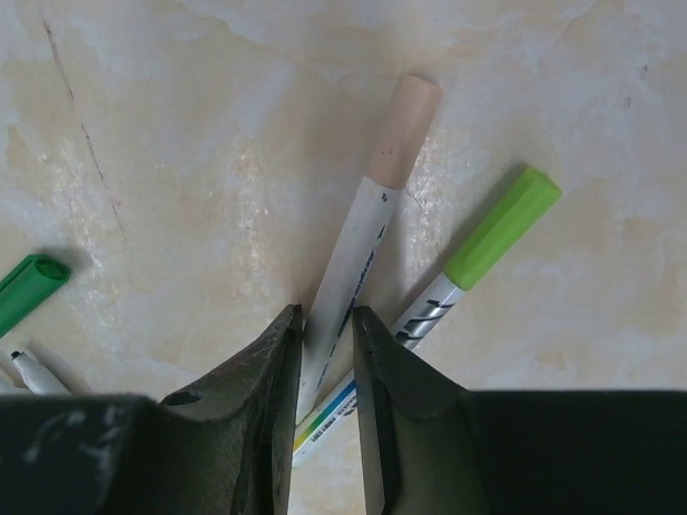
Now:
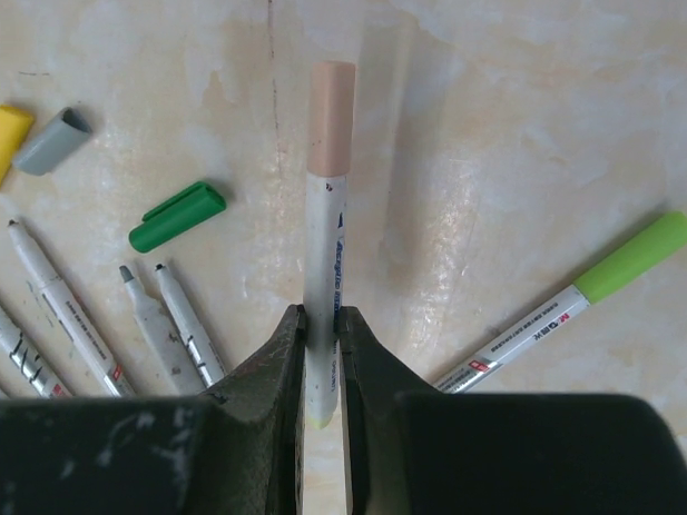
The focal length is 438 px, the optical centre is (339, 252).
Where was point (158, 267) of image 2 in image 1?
[14, 355]
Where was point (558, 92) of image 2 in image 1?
[412, 81]
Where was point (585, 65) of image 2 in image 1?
[435, 43]
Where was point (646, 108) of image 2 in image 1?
[517, 82]
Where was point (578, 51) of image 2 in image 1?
[423, 29]
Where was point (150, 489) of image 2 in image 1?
on the gripper
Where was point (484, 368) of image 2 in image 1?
hidden
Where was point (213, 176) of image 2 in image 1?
[49, 244]
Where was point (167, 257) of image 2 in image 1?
[23, 342]
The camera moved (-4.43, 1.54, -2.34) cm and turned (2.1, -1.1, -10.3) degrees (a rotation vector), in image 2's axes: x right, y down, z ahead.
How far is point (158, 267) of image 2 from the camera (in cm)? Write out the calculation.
In image 1: (14, 355)
Lens distortion: small
With the camera's turn undone = (14, 355) rotated by (-2.1, 1.1, 10.3) degrees = (10, 312)
Shift in x = 10 - 158 = -148 px
Pixels from centre = 10 - 339 = -329 px
Depth = (focal length · move right - pixels from centre · move ahead) / shift = (438 · (-4.43) - (-329) · (-2.34)) / (-148) = (-1940.34 - 769.86) / (-148) = -2710.2 / (-148) = 18.3 cm
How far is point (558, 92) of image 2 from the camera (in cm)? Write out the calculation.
In image 1: (412, 81)
Lens distortion: small
With the camera's turn undone = (412, 81) rotated by (-2.1, 1.1, 10.3) degrees = (447, 115)
Shift in x = 447 - 558 = -111 px
Pixels from centre = 447 - 339 = 108 px
Depth = (focal length · move right - pixels from centre · move ahead) / shift = (438 · (-4.43) - 108 · (-2.34)) / (-111) = (-1940.34 - (-252.72)) / (-111) = -1687.62 / (-111) = 15.2 cm
